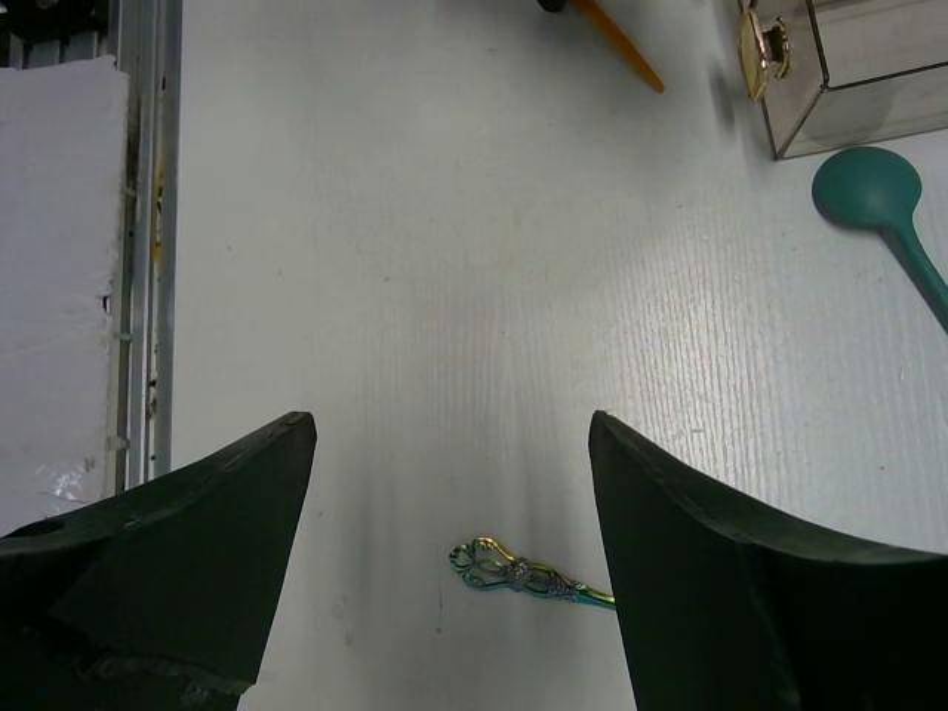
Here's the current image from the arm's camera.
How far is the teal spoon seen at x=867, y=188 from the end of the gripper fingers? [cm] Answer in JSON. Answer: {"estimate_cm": 24.4}
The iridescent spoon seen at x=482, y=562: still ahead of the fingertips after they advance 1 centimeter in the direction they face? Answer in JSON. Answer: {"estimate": true}
